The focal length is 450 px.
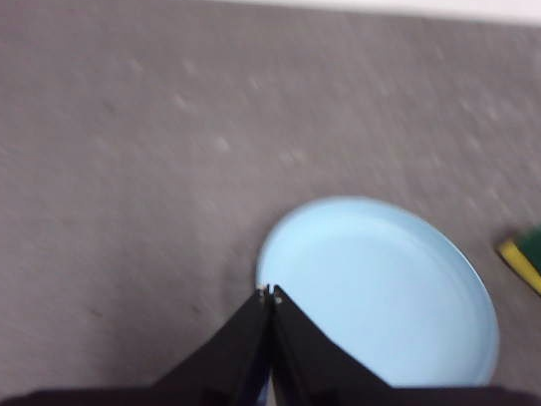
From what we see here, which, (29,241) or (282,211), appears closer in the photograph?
(29,241)

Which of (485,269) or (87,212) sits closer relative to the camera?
(87,212)

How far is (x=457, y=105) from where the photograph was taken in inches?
24.87

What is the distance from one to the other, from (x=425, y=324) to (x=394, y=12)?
0.591 meters

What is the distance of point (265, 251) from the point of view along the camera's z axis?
0.404m

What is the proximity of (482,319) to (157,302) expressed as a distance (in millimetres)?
275

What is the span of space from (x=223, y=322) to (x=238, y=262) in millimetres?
58

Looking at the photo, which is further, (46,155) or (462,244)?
(462,244)

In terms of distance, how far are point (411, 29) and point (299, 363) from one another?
0.775 m

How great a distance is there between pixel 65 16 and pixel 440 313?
564 millimetres

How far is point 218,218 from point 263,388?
0.318 metres

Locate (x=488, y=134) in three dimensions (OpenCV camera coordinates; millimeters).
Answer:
(287, -91, 601)

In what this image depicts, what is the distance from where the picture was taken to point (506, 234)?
486 millimetres

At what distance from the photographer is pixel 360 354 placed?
0.357 m

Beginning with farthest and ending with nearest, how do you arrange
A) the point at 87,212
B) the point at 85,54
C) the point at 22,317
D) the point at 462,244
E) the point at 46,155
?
the point at 85,54
the point at 462,244
the point at 46,155
the point at 87,212
the point at 22,317

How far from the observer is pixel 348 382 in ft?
0.258

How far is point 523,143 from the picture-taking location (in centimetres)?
60.3

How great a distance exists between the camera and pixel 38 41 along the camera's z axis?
21.27 inches

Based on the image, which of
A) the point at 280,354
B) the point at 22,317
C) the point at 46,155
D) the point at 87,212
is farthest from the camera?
the point at 46,155

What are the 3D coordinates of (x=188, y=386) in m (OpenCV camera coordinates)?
(-0.014, 0.032, 0.078)

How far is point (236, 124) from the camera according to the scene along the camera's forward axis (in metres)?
0.516

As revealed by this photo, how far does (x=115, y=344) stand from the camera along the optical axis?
330 mm

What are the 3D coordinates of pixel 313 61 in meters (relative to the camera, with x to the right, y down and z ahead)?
(0.059, -0.197, 0.632)
